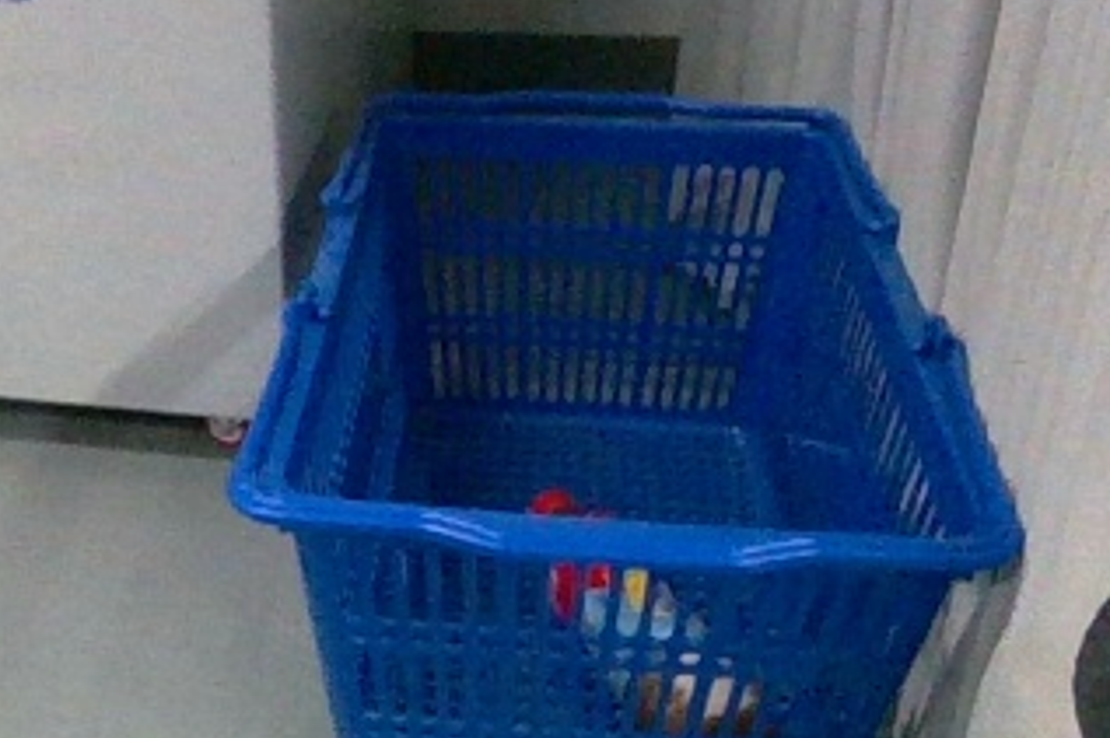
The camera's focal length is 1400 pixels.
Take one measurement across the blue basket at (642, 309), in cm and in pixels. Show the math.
Real size ≈ 32.6 cm
Opposite edges: (251, 430), (1011, 497)
Apparent size = sqrt((1011 - 251)^2 + (497 - 430)^2) = 763 px
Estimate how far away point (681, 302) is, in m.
0.950
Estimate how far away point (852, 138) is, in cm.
84.4
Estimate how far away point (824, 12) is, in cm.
94.3
